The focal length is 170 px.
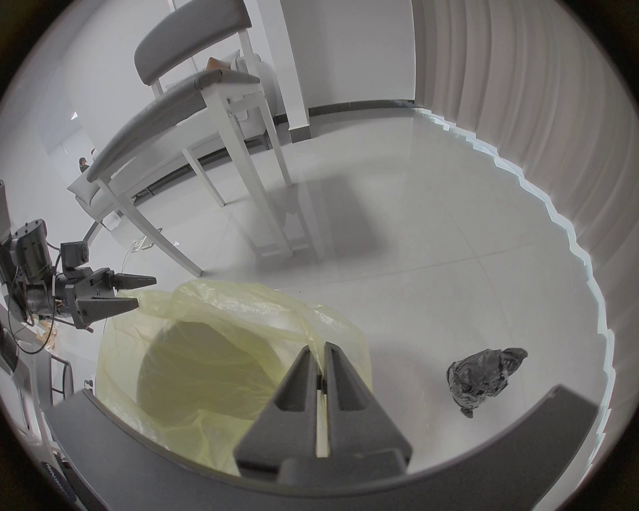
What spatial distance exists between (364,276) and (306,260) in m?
0.16

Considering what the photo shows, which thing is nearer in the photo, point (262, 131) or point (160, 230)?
point (160, 230)

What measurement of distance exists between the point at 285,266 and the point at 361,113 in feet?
5.45

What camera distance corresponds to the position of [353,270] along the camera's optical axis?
1.401 feet

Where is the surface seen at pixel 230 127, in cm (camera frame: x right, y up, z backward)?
(-13.5, 19.6, -20.8)

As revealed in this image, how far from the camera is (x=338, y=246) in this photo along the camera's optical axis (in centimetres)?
47.8

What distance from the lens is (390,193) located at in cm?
57.2

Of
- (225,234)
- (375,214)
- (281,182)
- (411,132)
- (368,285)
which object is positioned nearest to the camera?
(368,285)

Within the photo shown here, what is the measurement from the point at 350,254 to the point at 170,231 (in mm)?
914

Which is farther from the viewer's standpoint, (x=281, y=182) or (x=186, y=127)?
(x=281, y=182)

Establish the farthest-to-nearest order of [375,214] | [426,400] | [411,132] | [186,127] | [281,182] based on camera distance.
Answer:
[411,132]
[281,182]
[375,214]
[426,400]
[186,127]

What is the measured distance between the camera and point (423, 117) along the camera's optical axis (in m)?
1.13

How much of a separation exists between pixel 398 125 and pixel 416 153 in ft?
1.70

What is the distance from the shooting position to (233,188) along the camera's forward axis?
0.81 meters

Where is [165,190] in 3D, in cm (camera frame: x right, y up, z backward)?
(-137.0, 58.5, -116.4)

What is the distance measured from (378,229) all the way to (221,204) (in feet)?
2.27

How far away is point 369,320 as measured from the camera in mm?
351

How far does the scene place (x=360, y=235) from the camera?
48.4cm

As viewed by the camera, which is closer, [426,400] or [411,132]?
[426,400]

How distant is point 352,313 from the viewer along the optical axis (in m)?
0.37

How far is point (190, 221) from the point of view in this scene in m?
0.73

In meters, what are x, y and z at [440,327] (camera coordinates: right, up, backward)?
(0.260, -0.154, -0.307)

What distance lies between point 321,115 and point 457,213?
1.60 m
